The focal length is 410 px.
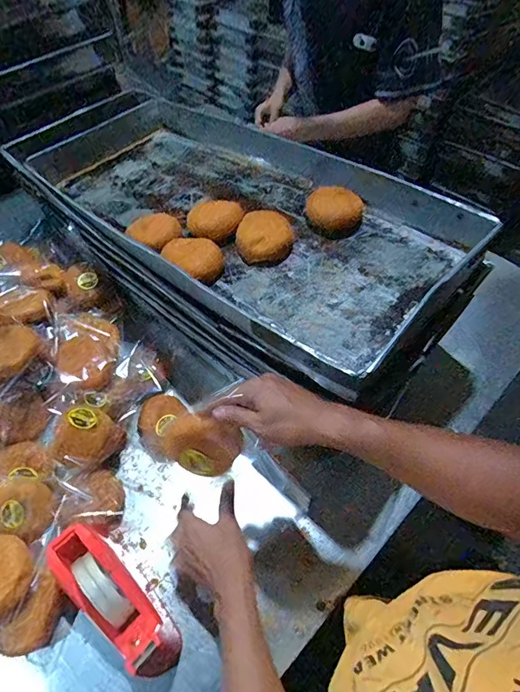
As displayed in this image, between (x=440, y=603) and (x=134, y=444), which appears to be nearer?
(x=440, y=603)

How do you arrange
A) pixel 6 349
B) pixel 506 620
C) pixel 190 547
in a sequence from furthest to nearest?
pixel 6 349
pixel 190 547
pixel 506 620

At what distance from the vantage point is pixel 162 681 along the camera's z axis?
54.6 cm

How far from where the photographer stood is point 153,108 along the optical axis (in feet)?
3.352

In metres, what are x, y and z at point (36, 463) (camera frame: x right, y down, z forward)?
(-0.357, 0.188, 0.662)

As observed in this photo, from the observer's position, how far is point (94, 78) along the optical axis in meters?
1.117

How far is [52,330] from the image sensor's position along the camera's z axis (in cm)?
72.0

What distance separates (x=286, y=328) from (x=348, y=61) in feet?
3.044

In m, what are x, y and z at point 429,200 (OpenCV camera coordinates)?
(0.274, -0.234, 0.669)

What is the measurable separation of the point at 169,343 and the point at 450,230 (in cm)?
54.0

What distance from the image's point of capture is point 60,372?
0.705 meters

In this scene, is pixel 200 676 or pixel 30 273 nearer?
pixel 200 676

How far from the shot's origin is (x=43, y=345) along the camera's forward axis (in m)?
0.708

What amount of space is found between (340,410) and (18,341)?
0.560 metres

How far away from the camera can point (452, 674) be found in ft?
0.960

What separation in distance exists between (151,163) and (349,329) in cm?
65.5

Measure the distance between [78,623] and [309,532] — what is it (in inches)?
13.64

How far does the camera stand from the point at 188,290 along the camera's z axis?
0.620 metres

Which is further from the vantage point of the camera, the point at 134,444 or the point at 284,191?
the point at 284,191

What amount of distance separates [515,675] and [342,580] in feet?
1.290

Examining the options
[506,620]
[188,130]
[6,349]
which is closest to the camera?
[506,620]

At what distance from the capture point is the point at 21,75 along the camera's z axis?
42.67 inches

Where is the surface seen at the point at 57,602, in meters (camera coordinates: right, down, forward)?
(-0.280, 0.355, 0.573)
